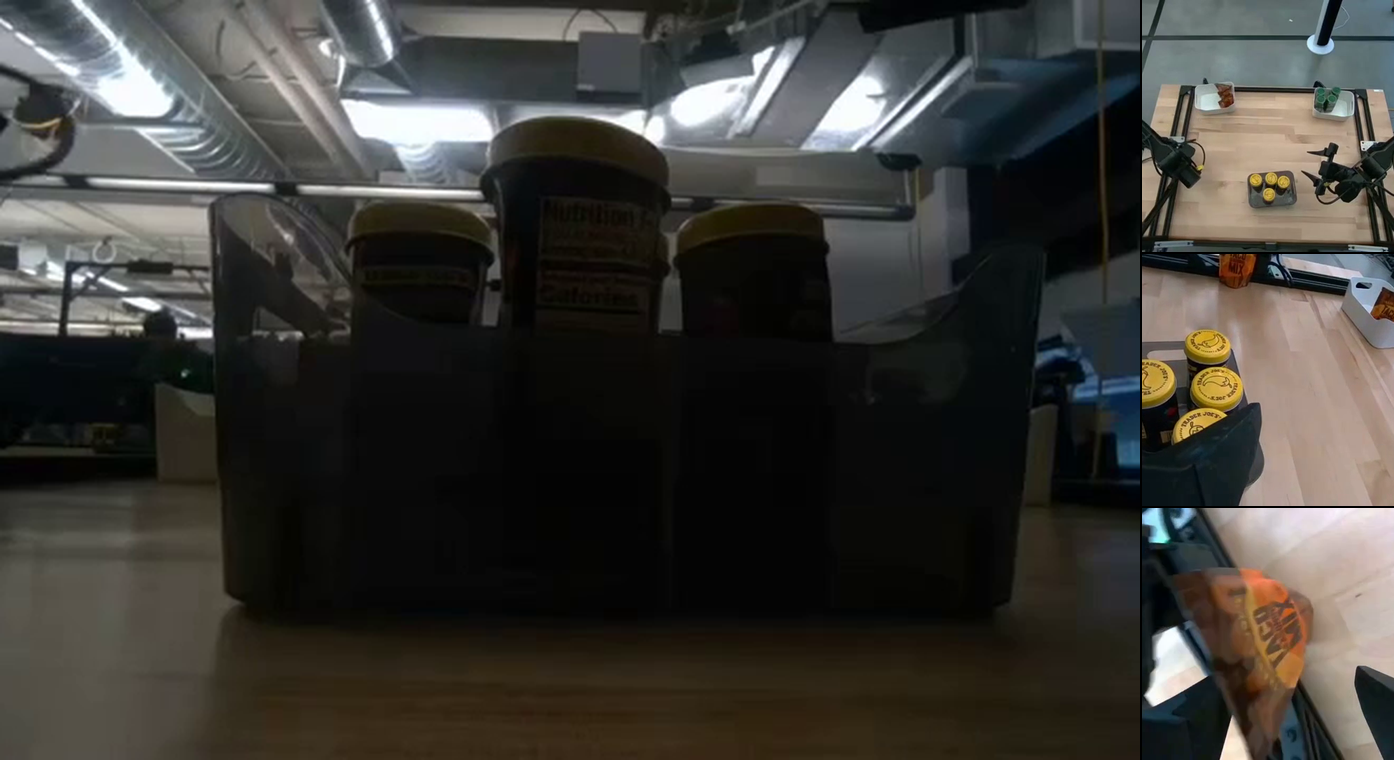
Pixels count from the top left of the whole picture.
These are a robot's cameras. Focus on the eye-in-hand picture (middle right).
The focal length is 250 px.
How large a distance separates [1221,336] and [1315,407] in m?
0.194

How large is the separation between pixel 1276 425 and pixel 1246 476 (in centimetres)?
27.9

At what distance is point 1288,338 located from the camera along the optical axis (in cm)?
51.3

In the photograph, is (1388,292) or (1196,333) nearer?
(1196,333)

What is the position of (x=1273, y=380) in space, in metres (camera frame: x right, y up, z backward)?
(0.011, -0.001, -0.428)

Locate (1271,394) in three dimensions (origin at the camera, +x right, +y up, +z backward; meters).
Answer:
(0.008, -0.023, -0.407)

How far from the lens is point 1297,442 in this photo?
357mm

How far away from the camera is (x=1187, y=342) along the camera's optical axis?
0.955 feet

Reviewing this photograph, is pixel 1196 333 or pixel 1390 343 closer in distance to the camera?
pixel 1196 333

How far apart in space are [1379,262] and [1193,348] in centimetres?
469.1

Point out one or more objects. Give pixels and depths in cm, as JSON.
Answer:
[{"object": "orange packet", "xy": [1236, 261], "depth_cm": 55.7}]

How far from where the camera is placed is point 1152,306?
49.6cm

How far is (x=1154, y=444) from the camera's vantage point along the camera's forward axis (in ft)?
0.976

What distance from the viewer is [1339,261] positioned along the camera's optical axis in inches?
138.85

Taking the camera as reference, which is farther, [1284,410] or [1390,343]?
[1390,343]

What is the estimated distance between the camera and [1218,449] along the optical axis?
0.237 feet

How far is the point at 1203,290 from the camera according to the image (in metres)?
0.567

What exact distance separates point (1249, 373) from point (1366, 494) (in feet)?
0.850
